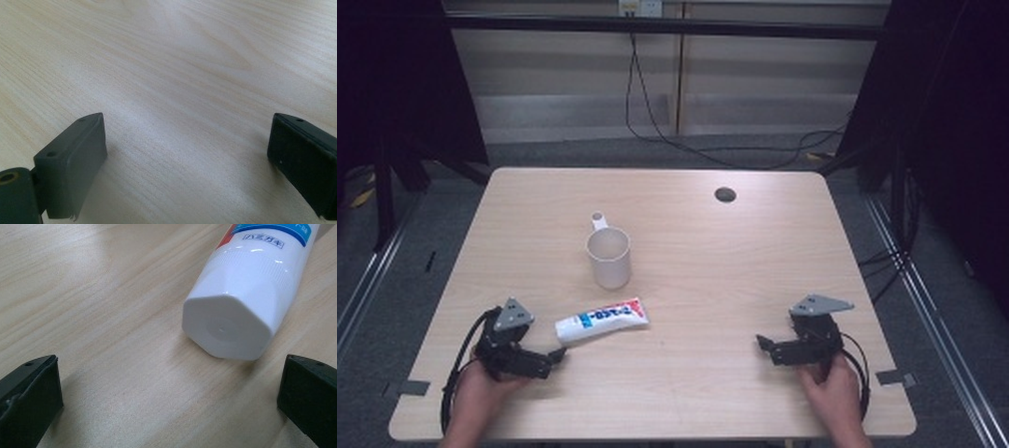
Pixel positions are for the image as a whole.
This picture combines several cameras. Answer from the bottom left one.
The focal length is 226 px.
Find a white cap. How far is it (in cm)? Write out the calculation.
Pixel: (230, 326)
Edge pixels: (210, 353), (264, 256)
Span in the image = sqrt((264 - 210)**2 + (353 - 256)**2) = 111 px
True span ~ 4.3 cm
Depth = focal length * true span / span in the image = 226 * 4.3 / 111 = 8.8 cm
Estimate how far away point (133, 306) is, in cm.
12.2
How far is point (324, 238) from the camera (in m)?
0.15
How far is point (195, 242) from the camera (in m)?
0.14
